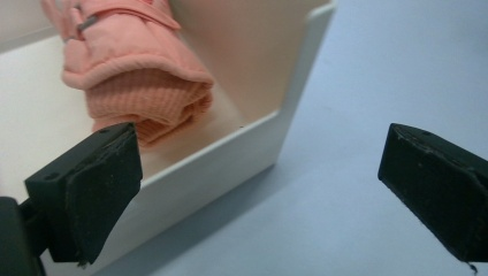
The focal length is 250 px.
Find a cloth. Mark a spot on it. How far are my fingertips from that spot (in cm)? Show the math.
Where the fingertips would meet: at (266, 142), depth ≈ 11.2 cm
Cloth: at (132, 74), depth ≈ 14.7 cm
Forward = object depth - fingertip depth = 14.7 - 11.2 = 3.5 cm
Right of the fingertips ≈ -7.6 cm
Down from the fingertips ≈ -4.0 cm
Distance = sqrt(forward^2 + right^2 + down^2) = sqrt(3.5^2 + (-7.6)^2 + (-4.0)^2) = 9.3 cm
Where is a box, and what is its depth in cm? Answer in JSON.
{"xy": [253, 143], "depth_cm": 15.5}
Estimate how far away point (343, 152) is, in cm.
23.0
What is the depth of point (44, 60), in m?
0.26
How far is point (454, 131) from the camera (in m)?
0.25
